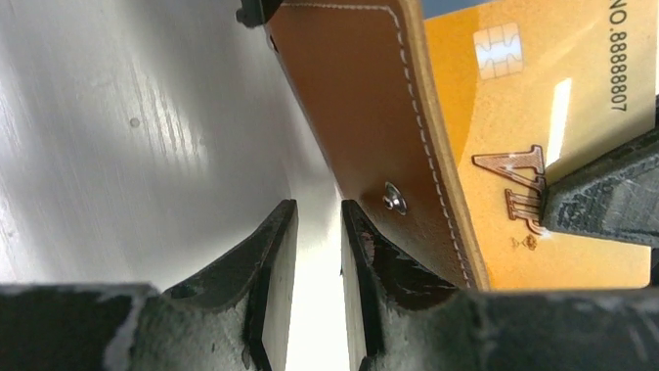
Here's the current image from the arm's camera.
- How much lateral travel brings the tool tip in line with the wallet?
- 9 mm to the right
- How far the fingers are from the orange-tan credit card?
- 90 mm
